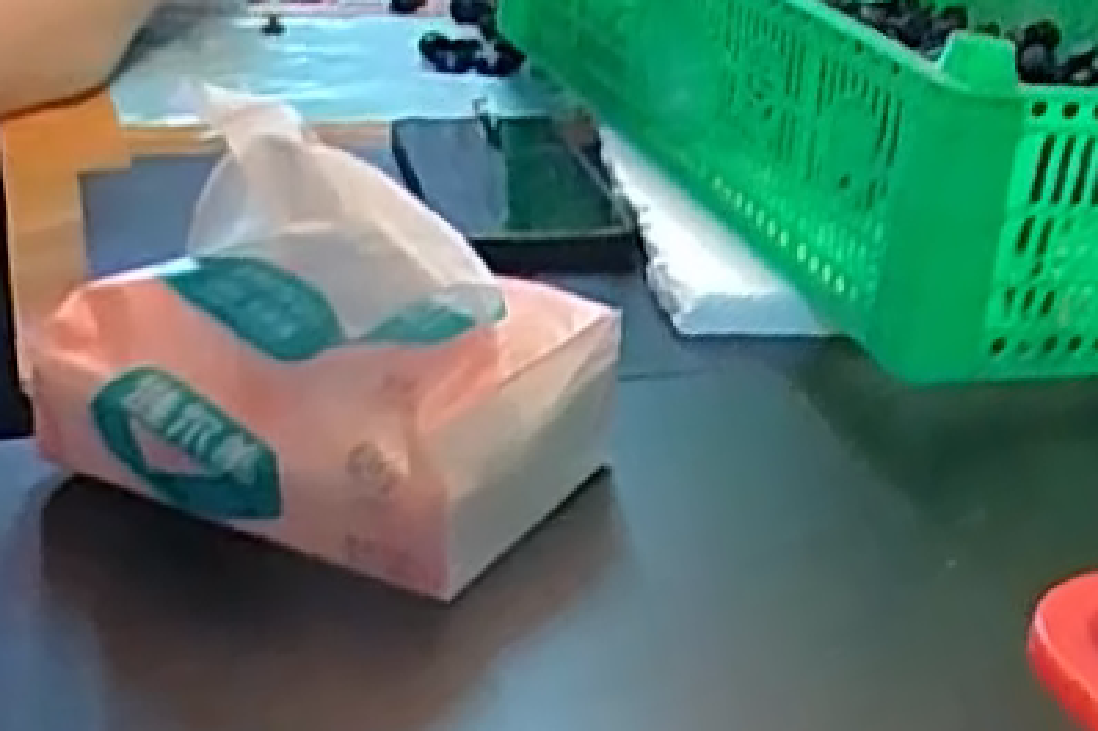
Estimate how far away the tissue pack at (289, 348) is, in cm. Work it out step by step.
Endpoints: (80, 284), (509, 550)
True size ≈ 13.9 cm
Size in the image = √((509 - 80)² + (550 - 284)²) = 505 px
Focal length ≈ 1670 px
Depth = focal length × true size / size in the image = 1670 × 13.9 / 505 = 46.0 cm
